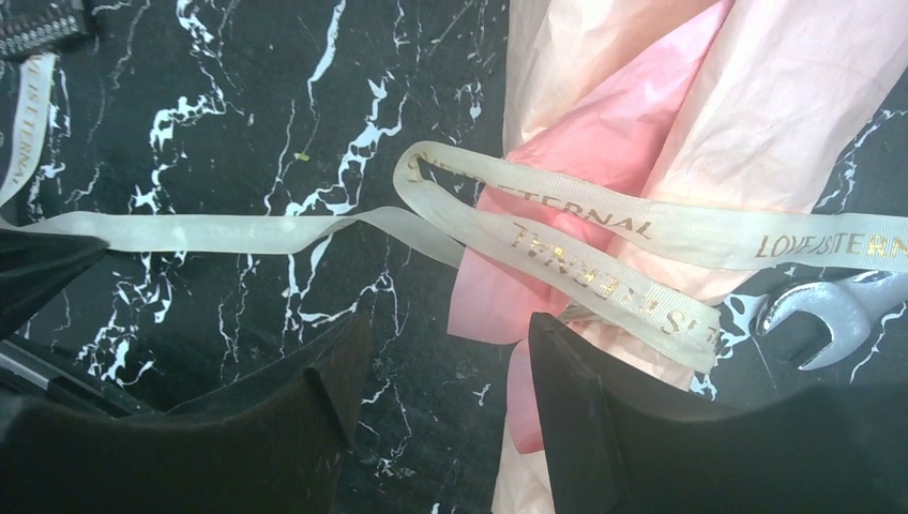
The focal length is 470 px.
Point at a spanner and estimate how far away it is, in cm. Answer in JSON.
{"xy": [849, 302], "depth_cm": 21.7}
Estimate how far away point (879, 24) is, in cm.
14.4
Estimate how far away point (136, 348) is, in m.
0.341
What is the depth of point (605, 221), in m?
0.171
